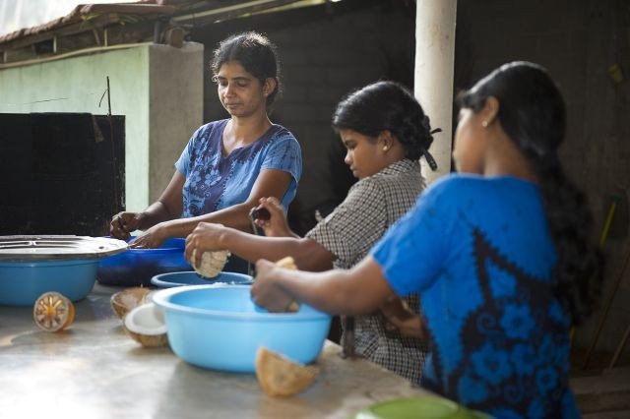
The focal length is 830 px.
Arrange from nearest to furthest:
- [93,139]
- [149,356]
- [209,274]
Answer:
[149,356] < [209,274] < [93,139]

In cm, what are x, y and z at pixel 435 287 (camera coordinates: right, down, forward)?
(26, 17, 176)

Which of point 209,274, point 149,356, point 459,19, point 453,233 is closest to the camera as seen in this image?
point 453,233

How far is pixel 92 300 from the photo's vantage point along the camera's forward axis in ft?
8.80

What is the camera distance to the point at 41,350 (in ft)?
6.78

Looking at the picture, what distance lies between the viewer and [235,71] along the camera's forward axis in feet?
10.8

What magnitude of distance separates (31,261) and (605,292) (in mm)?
6061

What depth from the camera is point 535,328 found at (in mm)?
1714

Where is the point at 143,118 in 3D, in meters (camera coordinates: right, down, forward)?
(-1.16, -0.61, 5.59)

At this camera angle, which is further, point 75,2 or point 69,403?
point 75,2

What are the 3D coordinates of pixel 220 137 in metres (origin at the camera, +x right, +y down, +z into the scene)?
(-0.40, -0.30, 3.49)

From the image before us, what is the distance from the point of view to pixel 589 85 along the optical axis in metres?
7.50

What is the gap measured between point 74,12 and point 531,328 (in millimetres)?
4562

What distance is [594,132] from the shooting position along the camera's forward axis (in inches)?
296

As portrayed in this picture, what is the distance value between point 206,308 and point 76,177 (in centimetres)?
272

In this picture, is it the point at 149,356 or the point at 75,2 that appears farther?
the point at 75,2

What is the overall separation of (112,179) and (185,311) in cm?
297

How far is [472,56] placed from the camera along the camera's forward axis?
7910 mm

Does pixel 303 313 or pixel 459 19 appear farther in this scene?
pixel 459 19

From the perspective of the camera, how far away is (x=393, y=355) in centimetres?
236

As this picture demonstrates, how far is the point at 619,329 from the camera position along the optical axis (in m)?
7.34

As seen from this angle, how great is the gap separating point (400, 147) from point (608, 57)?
18.1ft

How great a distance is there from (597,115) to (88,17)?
178 inches
